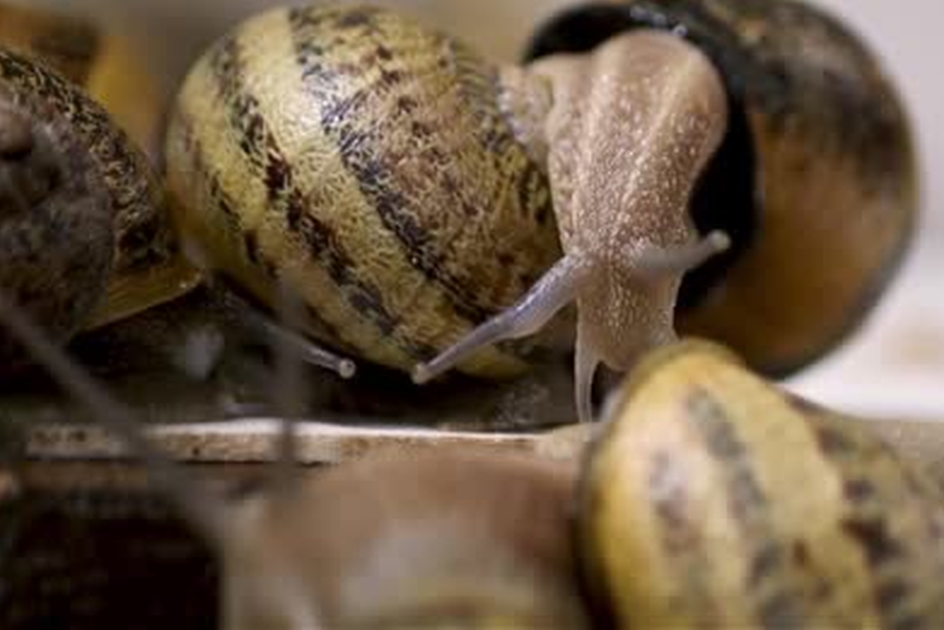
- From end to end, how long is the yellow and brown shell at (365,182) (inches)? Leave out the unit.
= 1.2
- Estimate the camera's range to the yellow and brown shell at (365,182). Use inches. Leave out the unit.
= 6.8
